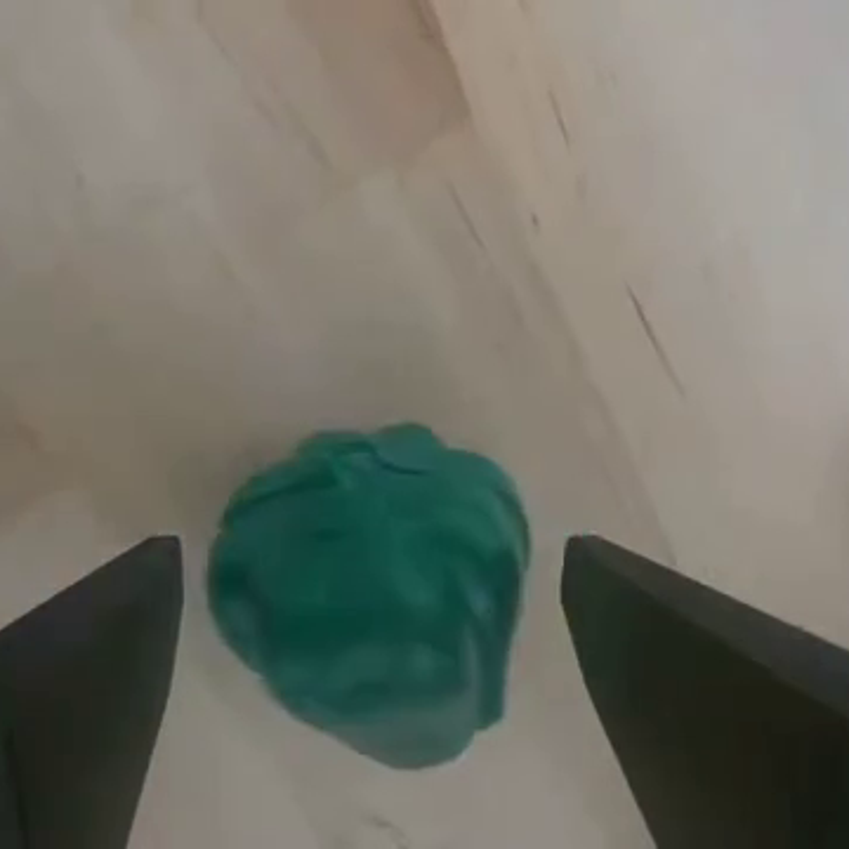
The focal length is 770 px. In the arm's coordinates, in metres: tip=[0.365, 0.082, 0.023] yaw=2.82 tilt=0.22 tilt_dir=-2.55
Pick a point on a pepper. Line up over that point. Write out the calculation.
Pepper: at (371, 586)
Spot straight below the gripper: (387, 558)
Gap right in the picture ≈ -0.004 m
Gap up in the picture ≈ 0.000 m
Picture right, in the arm's axes = (cos(yaw), sin(yaw)) = (cos(2.82), sin(2.82)) = (-0.949, 0.316)
Picture up, in the arm's axes = (-sin(yaw), cos(yaw)) = (-0.316, -0.949)
Move = gap right × picture right + gap up × picture up = -0.004 × (-0.949, 0.316) + 0.000 × (-0.316, -0.949) = (0.004, -0.001) m
New position = tip + move = (0.365, 0.082) + (0.004, -0.001) = (0.369, 0.081) m
Length of the move = √(0.004² + (-0.001)²) = 0.004 m
Lined up before moving (within 0.02 m)? 0.004 < 0.02, so yes
